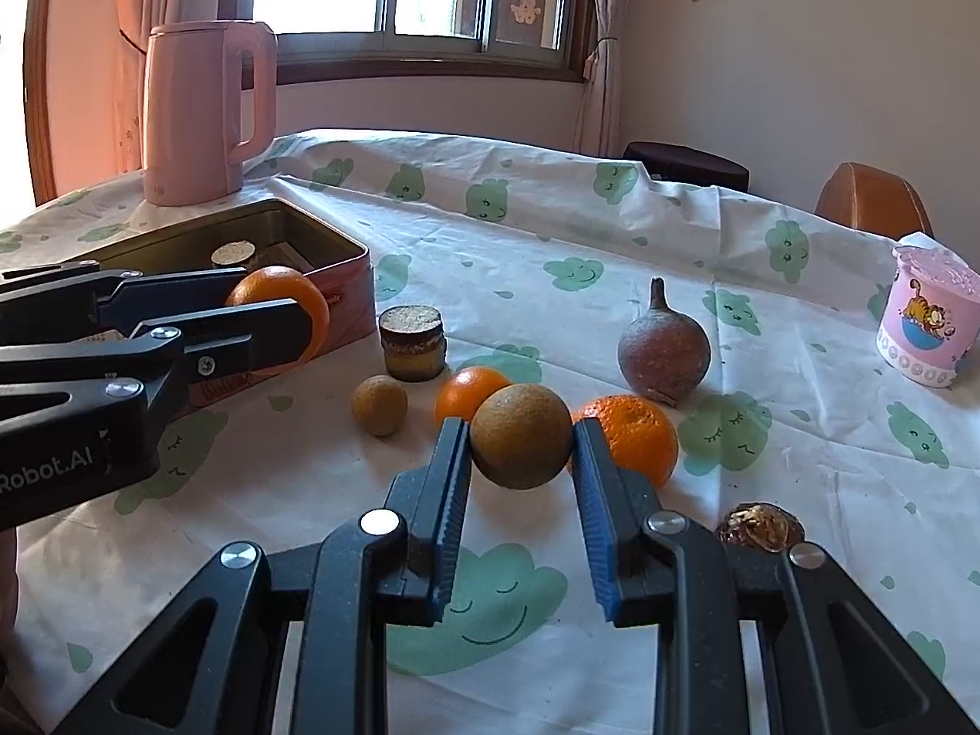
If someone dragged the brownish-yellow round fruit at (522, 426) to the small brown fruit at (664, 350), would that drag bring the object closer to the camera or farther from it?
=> Farther.
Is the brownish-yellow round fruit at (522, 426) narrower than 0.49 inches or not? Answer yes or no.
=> No.
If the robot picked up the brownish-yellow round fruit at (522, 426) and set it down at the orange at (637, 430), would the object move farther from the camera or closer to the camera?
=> Farther.
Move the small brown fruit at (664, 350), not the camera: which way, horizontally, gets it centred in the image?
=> Left.
